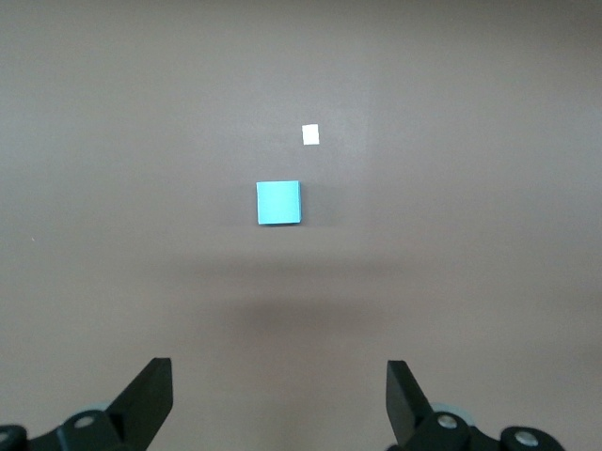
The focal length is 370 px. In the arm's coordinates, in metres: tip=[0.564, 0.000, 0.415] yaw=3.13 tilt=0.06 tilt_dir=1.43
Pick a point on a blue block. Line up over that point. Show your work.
Blue block: pixel (278, 197)
Going straight down, the gripper lands at: (299, 229)
Offset right in the image ≈ -0.029 m
Offset up in the image ≈ 0.055 m
Image right, in the arm's axes = (cos(yaw), sin(yaw)) = (cos(3.13), sin(3.13)) = (-1.000, 0.012)
Image up, in the arm's axes = (-sin(yaw), cos(yaw)) = (-0.012, -1.000)
Move = offset right × image right + offset up × image up = -0.029 × (-1.000, 0.012) + 0.055 × (-0.012, -1.000) = (0.028, -0.055) m
New position = tip + move = (0.564, 0.000) + (0.028, -0.055) = (0.592, -0.055) m
Distance to move = √(0.028² + (-0.055)²) = 0.062 m
Already lined up (within 0.02 m)? 0.062 ≥ 0.02, so no
